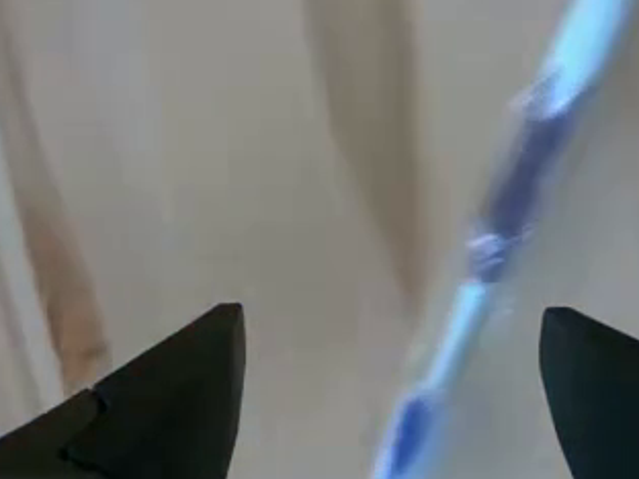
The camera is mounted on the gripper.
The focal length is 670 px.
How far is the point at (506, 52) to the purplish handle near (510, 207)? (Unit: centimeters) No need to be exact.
5 cm
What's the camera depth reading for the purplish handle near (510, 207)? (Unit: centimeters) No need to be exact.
20 cm
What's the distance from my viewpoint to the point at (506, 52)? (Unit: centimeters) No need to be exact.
20 cm
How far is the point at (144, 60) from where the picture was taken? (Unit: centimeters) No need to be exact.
20 cm
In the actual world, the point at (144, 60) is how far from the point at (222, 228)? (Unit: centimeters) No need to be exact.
6 cm
